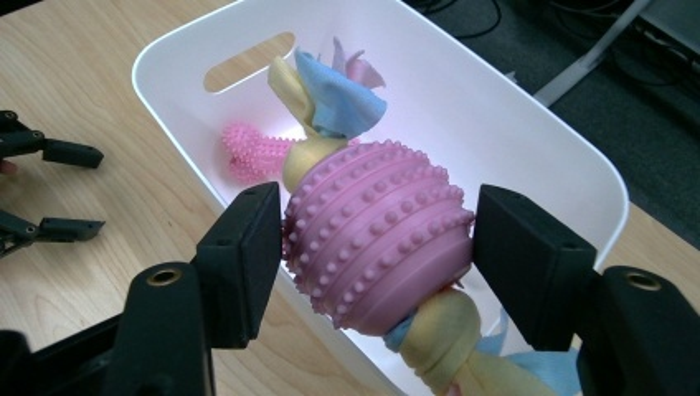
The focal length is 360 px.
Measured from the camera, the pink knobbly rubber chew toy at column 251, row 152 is 300 mm away.
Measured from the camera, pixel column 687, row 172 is 1255 mm away.
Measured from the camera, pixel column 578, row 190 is 226 mm away.
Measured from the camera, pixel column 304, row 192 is 98 mm away.
